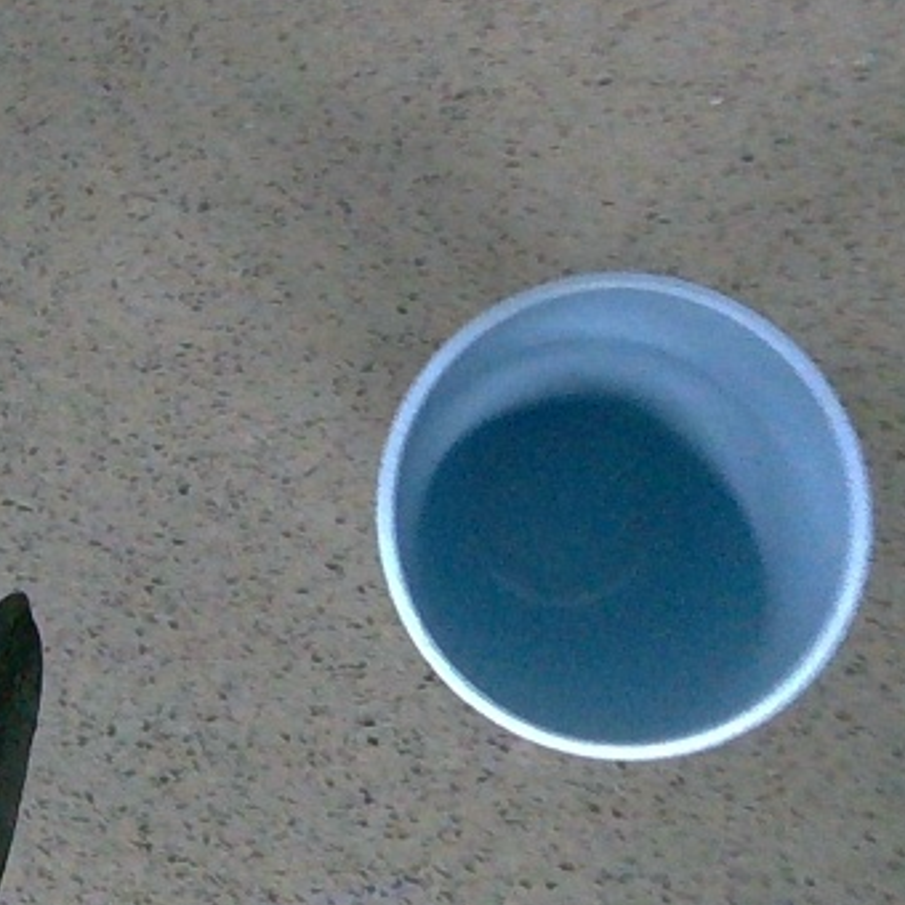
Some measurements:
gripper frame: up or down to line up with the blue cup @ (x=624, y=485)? Down.
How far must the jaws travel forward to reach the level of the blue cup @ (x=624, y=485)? 14.7 cm.
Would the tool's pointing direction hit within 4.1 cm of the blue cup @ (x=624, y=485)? No.
